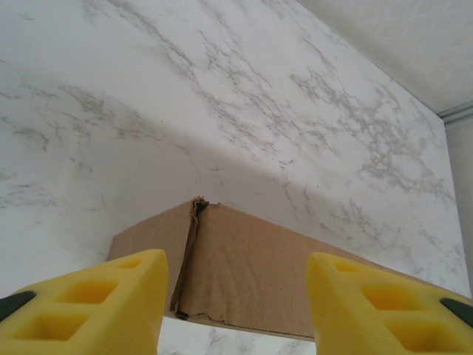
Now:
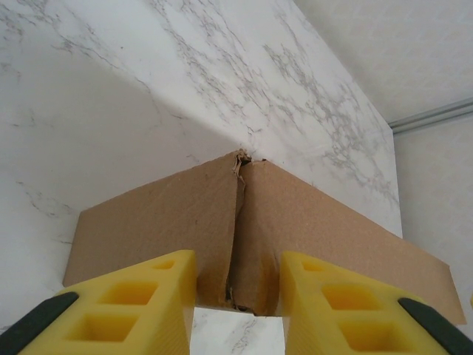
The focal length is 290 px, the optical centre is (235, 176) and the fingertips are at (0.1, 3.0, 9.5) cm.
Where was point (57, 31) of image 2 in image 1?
[112, 124]
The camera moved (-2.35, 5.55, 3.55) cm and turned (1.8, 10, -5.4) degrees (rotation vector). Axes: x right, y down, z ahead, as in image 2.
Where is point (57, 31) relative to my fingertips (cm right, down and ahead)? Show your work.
Same point in image 1: (112, 124)
Lens distortion: small
With the camera's turn undone = (112, 124) rotated by (-1.8, -10, 5.4) degrees = (54, 114)
Shift in y = 114 - 31 = 83 px
Pixels from centre = 114 - 176 = -62 px
Depth = (focal length × move down - pixels from centre × move ahead) / shift = (290 × 5.55 - (-62) × 3.55) / 83 = (1609.5 - (-220.1)) / 83 = 1829.6 / 83 = 22.0 cm
Right of the camera ≈ -13.7 cm
Down from the camera ≈ -11.1 cm
Offset = (right, down, depth) - fingertips = (-13.7, -11.1, 22.0) - (0.1, 3.0, 9.5) = (-13.8, -14.1, 12.5) cm
Between the fingers? no
